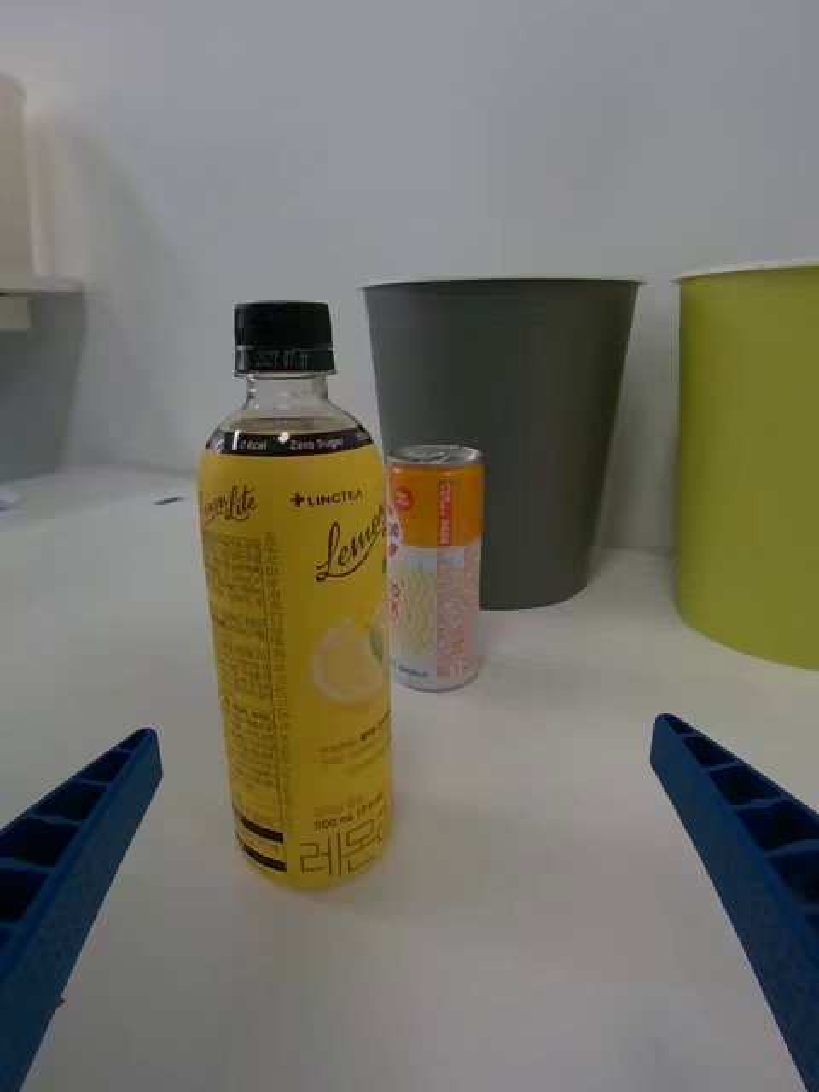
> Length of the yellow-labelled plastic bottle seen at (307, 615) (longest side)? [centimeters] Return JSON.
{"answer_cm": 20.6}
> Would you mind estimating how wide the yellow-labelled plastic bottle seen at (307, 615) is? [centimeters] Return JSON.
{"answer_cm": 5.9}
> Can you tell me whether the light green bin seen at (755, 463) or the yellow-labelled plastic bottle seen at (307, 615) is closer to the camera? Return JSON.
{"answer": "yellow-labelled plastic bottle"}
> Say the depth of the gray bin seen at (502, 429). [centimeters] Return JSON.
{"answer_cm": 44.3}
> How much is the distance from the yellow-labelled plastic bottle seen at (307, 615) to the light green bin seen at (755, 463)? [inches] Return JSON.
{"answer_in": 11.9}
